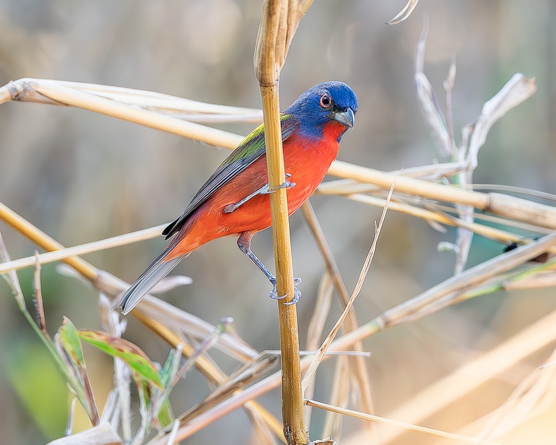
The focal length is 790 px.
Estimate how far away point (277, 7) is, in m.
0.223
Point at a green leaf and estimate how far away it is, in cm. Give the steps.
Pixel: (124, 353)
Edges: (80, 330), (161, 384)
Span in pixels = sqrt((161 - 80)^2 + (384 - 330)^2) = 97 px
Real span ≈ 4.2 cm
Depth = focal length * real span / span in pixels = 790 * 4.2 / 97 = 34.2 cm
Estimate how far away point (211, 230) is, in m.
0.312
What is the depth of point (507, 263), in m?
0.375
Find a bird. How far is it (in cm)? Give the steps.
Pixel: (251, 186)
Edges: (123, 311), (355, 92)
Span in pixels = sqrt((355 - 123)^2 + (311 - 92)^2) = 319 px
Real span ≈ 12.5 cm
Depth = focal length * real span / span in pixels = 790 * 12.5 / 319 = 31.0 cm
